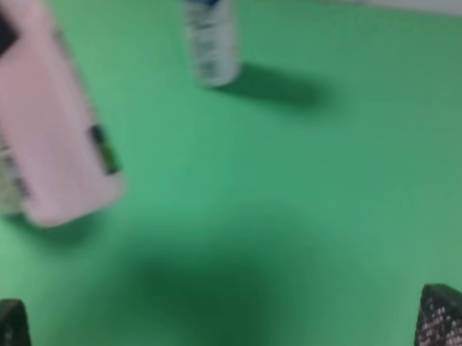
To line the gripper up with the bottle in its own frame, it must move 9 millimeters up.
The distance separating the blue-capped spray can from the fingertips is 377 millimeters.
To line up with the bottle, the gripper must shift left.
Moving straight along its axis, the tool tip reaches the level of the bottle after 136 millimeters.
